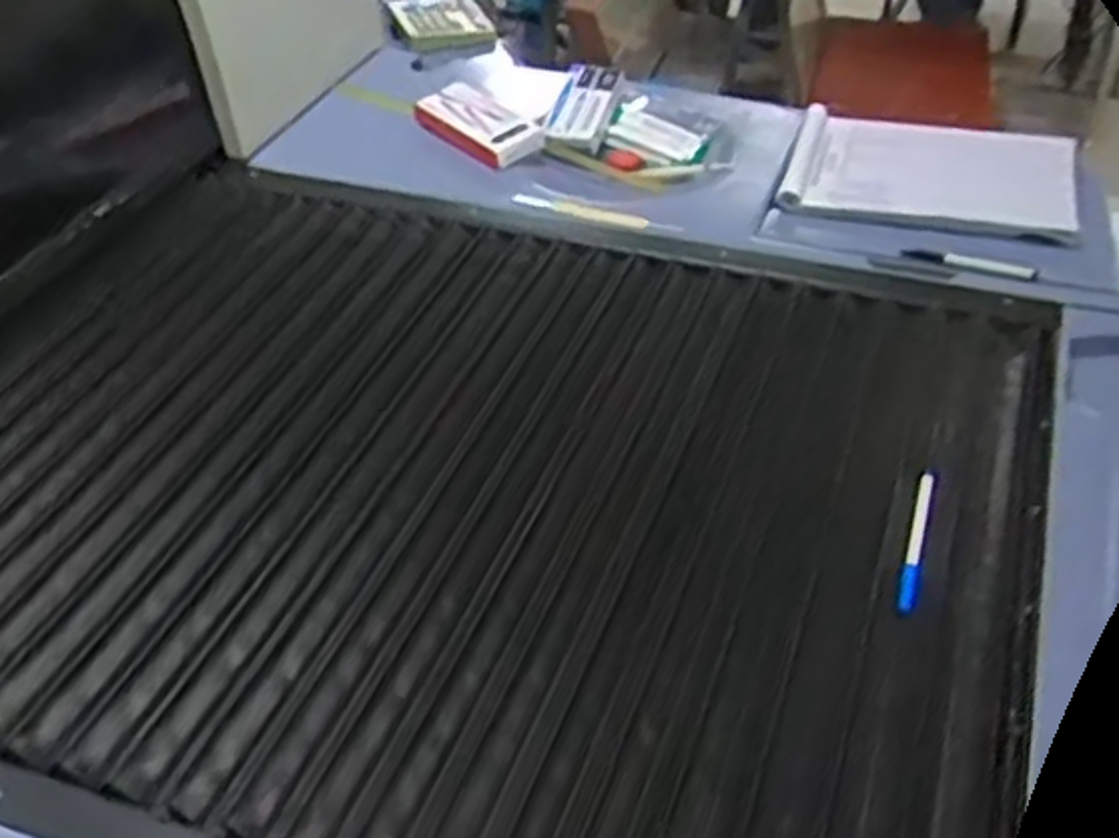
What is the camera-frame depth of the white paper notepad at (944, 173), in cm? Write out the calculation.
Edge pixels: (788, 158), (1076, 191)
Physical span parallel to the image plane ≈ 32.3 cm
Apparent span = sqrt((1076 - 788)^2 + (191 - 158)^2) = 290 px
Focal length ≈ 1180 px
Depth = focal length * physical span / apparent span = 1180 * 32.3 / 290 = 131.4 cm
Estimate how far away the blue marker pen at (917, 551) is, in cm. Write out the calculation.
Edge pixels: (931, 472), (903, 615)
Physical span parallel to the image plane ≈ 11.2 cm
Apparent span = sqrt((931 - 903)^2 + (615 - 472)^2) = 146 px
Depth = focal length * physical span / apparent span = 1180 * 11.2 / 146 = 90.5 cm
